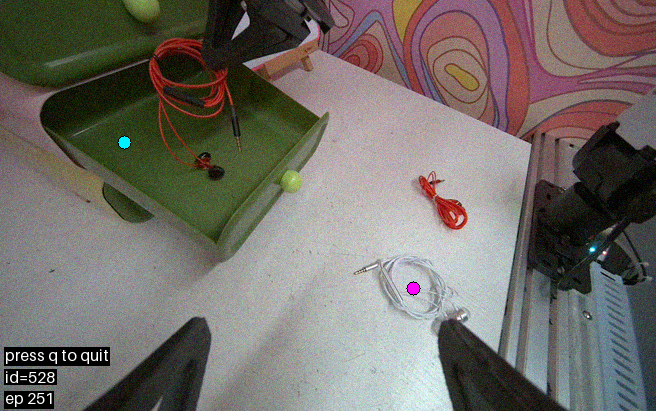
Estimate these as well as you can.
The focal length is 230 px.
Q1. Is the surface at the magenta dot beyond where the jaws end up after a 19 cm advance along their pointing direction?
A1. No.

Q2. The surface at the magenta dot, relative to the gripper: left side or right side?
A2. Right, no doubt.

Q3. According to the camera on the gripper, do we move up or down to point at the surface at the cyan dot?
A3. Head up to aim at the surface at the cyan dot.

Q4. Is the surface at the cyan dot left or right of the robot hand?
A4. The surface at the cyan dot? left.

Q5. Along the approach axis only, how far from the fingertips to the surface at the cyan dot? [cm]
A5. Still 16.5 cm.

